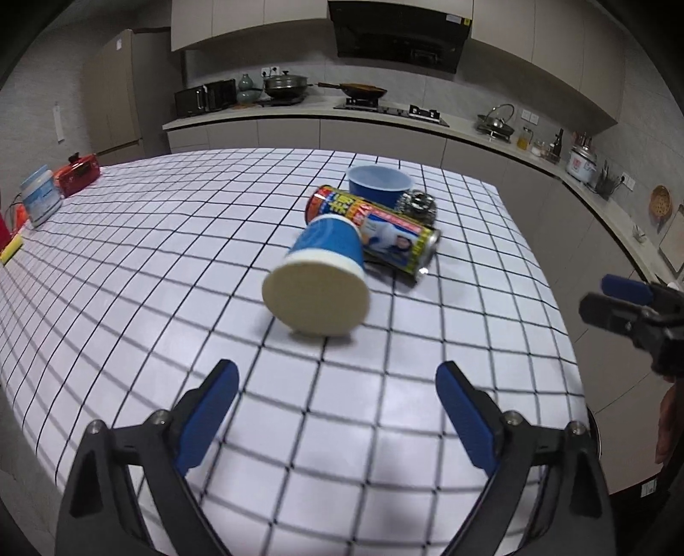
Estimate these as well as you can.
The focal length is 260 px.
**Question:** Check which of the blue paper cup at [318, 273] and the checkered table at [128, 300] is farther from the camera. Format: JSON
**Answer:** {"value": "checkered table"}

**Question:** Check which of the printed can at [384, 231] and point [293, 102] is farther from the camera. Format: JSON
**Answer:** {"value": "point [293, 102]"}

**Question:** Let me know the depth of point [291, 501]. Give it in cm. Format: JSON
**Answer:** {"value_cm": 11}

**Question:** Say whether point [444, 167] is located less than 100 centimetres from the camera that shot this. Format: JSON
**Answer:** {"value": false}

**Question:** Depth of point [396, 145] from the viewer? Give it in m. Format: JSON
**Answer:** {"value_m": 1.38}

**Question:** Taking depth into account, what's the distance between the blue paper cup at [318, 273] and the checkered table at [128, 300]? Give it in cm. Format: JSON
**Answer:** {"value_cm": 21}

